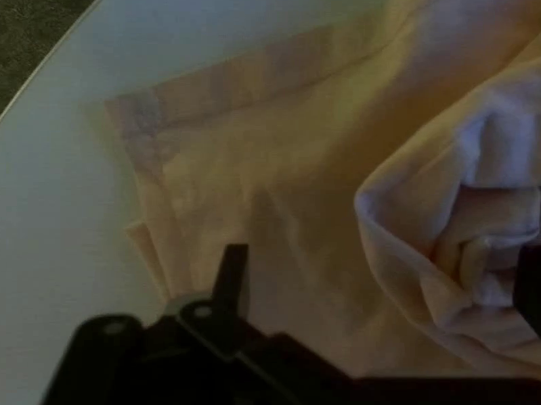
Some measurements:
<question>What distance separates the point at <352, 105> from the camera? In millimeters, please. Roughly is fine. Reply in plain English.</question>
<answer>It's roughly 198mm from the lens.</answer>
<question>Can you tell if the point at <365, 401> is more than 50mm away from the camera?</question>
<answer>yes</answer>
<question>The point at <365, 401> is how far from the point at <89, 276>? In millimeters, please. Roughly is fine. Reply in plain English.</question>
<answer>Just about 222mm.</answer>
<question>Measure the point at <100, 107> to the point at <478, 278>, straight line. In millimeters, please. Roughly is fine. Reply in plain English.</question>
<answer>Somewhere around 182mm.</answer>
